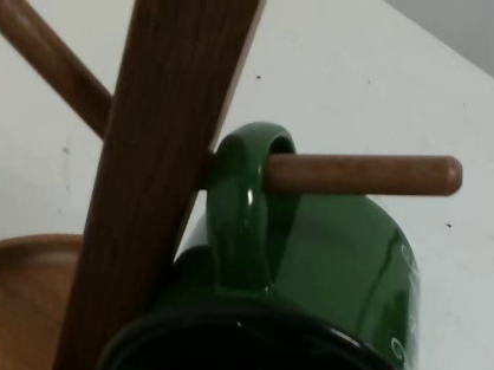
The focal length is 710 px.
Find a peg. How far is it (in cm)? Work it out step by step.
Location: (364, 175)
Edges: (266, 174), (462, 176)
Size in the image = √((462 - 266)² + (176 - 174)²) = 196 px
True size ≈ 4.5 cm
Distance = focal length · true size / size in the image = 710 · 4.5 / 196 = 16.3 cm
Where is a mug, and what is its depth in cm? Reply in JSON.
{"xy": [330, 265], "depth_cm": 18.2}
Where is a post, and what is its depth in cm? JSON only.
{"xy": [156, 200], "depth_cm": 17.0}
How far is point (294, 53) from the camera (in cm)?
48.9
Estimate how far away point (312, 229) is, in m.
0.190
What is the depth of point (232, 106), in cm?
42.6
